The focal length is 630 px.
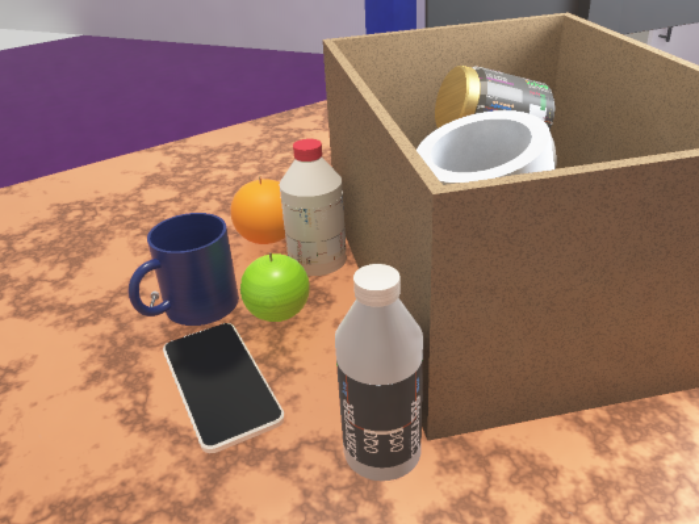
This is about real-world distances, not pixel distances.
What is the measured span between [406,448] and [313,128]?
0.724 metres

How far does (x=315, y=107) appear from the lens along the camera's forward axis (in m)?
1.168

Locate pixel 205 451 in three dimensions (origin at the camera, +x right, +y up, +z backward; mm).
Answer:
(-114, -150, -504)

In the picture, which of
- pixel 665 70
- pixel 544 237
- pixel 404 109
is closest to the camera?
pixel 544 237

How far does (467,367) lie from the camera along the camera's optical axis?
47.1 cm

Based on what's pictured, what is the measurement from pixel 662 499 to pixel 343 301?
13.15 inches

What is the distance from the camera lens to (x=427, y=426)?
49.8cm

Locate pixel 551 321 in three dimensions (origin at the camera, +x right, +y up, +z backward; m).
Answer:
(0.146, -0.043, -0.464)

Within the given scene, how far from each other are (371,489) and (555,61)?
567 millimetres

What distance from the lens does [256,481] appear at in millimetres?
482

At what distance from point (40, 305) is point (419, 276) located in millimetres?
456

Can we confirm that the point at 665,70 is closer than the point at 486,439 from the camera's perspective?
No

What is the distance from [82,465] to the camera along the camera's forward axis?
1.646 feet

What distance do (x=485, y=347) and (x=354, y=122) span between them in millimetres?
258

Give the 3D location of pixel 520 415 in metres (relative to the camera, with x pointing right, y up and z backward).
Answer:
(0.137, -0.123, -0.513)

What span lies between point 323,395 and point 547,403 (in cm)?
18.5

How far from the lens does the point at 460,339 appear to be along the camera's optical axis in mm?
455

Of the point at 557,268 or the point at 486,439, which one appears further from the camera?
the point at 486,439

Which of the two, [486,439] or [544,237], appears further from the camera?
[486,439]

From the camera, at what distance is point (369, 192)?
22.83 inches

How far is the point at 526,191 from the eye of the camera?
398mm

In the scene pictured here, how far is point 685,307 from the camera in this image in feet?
1.591

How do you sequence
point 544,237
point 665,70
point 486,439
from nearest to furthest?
point 544,237
point 486,439
point 665,70
